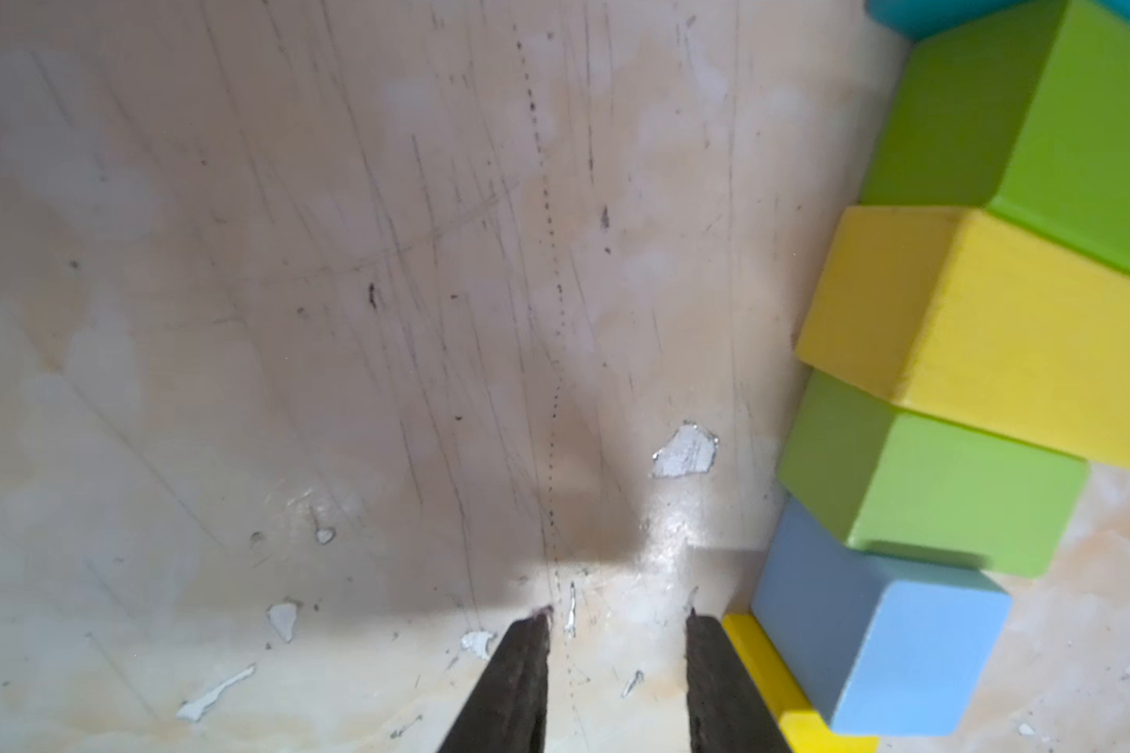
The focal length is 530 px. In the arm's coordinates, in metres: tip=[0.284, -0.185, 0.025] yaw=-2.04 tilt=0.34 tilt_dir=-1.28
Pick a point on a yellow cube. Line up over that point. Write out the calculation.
Yellow cube: pixel (818, 733)
Spot straight below the gripper: (590, 596)
Error right in the image ≈ 0.039 m
Error up in the image ≈ -0.016 m
Image right, in the arm's axes = (cos(yaw), sin(yaw)) = (cos(-2.04), sin(-2.04)) = (-0.452, -0.892)
Image up, in the arm's axes = (-sin(yaw), cos(yaw)) = (0.892, -0.452)
Move = error right × image right + error up × image up = 0.039 × (-0.452, -0.892) + (-0.016) × (0.892, -0.452) = (-0.032, -0.028) m
Target = tip + move = (0.284, -0.185) + (-0.032, -0.028) = (0.252, -0.213) m
Length of the move = √((-0.032)² + (-0.028)²) = 0.043 m
Lined up before the move (within 0.02 m)? 0.043 ≥ 0.02, so no
